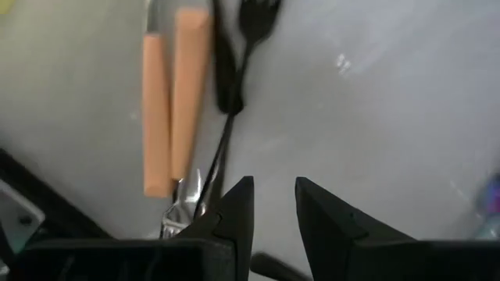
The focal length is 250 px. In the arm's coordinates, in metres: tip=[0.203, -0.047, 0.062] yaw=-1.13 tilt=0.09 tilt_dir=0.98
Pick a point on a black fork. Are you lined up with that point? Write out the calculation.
Black fork: pixel (256, 20)
Spot straight below the gripper: (271, 142)
Error right in the picture: about -0.011 m
Error up in the picture: about 0.078 m
Picture right, in the arm's axes = (cos(yaw), sin(yaw)) = (cos(-1.13), sin(-1.13)) = (0.427, -0.904)
Picture up, in the arm's axes = (-sin(yaw), cos(yaw)) = (0.904, 0.427)
Move = error right * picture right + error up * picture up = -0.011 * (0.427, -0.904) + 0.078 * (0.904, 0.427) = (0.066, 0.043) m
Goal = tip + move = (0.203, -0.047) + (0.066, 0.043) = (0.269, -0.004) m
Length of the move = sqrt(0.066^2 + 0.043^2) = 0.079 m
Lined up (within 0.02 m)? 0.079 >= 0.02, so no
